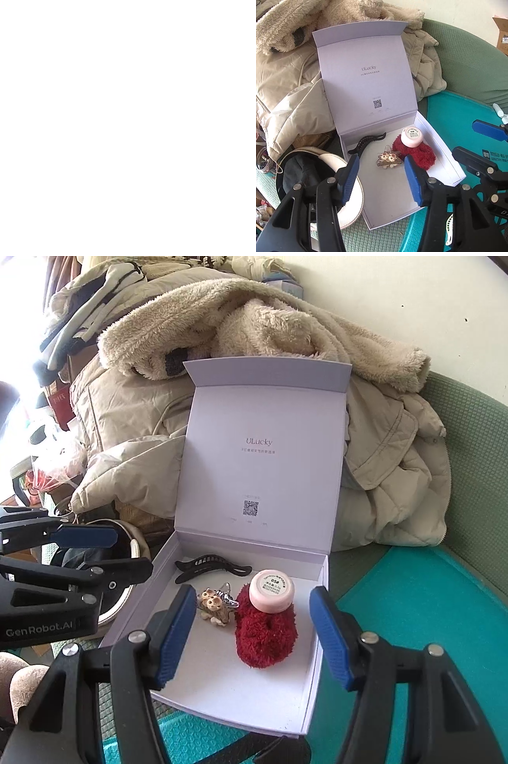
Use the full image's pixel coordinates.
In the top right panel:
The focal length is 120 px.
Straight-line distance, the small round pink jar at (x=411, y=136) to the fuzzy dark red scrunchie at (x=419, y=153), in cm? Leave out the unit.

4.0

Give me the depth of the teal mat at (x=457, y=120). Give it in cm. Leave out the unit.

38.3

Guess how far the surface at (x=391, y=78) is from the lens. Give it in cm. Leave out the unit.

28.2

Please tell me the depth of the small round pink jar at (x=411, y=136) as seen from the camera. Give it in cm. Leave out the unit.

25.8

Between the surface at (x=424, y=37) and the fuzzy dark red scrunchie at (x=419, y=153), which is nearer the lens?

fuzzy dark red scrunchie at (x=419, y=153)

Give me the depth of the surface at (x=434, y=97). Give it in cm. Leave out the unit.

46.4

